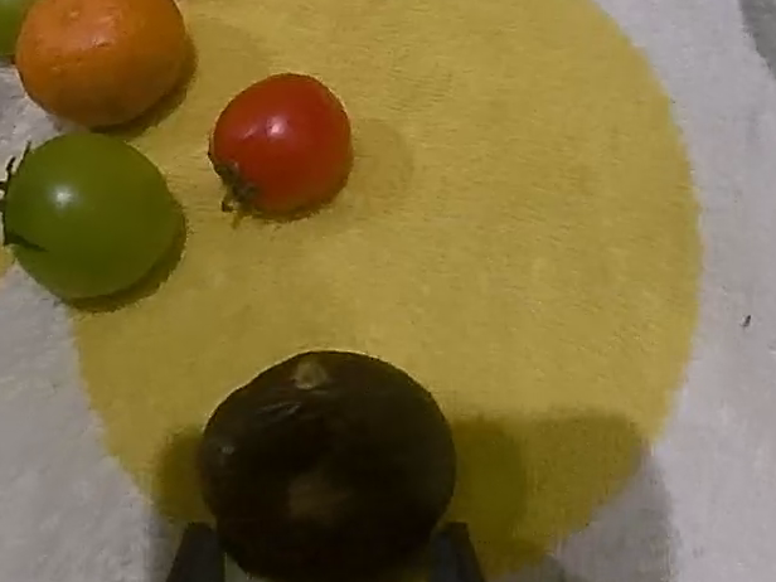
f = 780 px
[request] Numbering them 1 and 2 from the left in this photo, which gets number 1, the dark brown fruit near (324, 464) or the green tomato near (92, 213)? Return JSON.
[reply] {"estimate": "the green tomato"}
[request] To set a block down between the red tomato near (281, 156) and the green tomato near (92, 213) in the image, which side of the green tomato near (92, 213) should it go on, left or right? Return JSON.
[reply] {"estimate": "right"}
